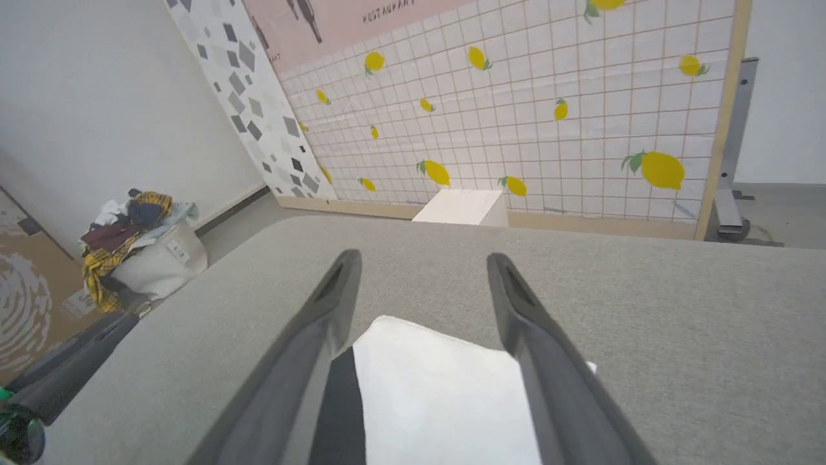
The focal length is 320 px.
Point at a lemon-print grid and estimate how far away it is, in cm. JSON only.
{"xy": [603, 63], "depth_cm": 60.3}
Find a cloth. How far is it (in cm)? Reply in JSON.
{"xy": [107, 236], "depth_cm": 115.3}
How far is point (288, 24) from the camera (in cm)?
96.2
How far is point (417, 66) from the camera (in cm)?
82.3
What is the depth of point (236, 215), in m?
1.95
